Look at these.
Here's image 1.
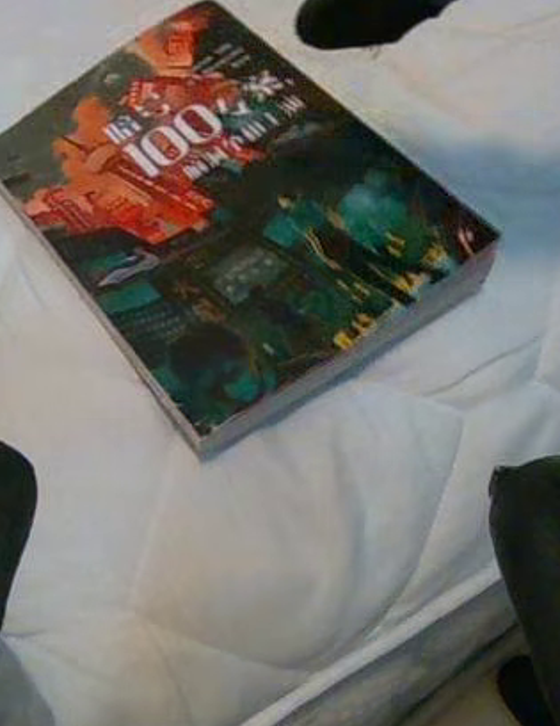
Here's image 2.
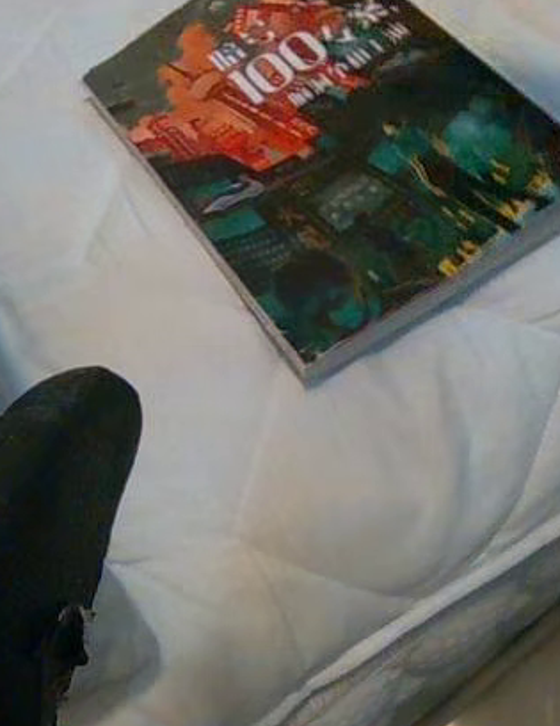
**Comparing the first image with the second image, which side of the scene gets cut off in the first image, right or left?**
left

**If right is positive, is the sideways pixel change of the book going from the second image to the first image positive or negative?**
negative

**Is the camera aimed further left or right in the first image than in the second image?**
right

